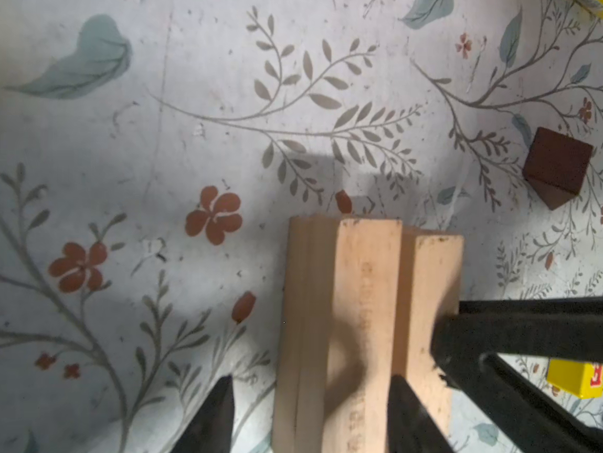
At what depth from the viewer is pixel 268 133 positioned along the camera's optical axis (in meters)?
0.113

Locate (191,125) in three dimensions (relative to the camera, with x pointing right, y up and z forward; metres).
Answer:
(-0.032, 0.028, 0.101)

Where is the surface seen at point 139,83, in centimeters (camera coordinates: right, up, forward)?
(-4.3, 3.6, 9.3)

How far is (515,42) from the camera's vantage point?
173 mm

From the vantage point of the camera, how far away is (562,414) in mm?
120

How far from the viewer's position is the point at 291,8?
0.365 ft

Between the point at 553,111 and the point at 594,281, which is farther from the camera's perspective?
the point at 594,281

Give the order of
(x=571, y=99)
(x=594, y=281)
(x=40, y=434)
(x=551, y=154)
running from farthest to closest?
(x=594, y=281) → (x=571, y=99) → (x=551, y=154) → (x=40, y=434)

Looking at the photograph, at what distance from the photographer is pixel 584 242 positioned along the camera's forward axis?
23.4 centimetres

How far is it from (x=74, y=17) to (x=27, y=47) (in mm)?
13

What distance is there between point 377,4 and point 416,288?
98 millimetres

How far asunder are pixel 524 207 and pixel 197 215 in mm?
177

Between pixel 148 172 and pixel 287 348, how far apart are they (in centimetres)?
6.7

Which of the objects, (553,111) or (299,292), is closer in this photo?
(299,292)

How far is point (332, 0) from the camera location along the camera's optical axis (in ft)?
0.389

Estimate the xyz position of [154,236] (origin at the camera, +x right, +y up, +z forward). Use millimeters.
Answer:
(-41, -2, 100)

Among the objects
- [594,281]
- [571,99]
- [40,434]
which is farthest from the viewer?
[594,281]

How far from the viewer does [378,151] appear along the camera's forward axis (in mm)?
137

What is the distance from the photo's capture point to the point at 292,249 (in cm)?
11.9

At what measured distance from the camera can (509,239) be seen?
0.620 feet

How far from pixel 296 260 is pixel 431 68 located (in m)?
0.098

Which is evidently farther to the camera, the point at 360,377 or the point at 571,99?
the point at 571,99

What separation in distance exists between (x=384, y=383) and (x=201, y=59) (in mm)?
106
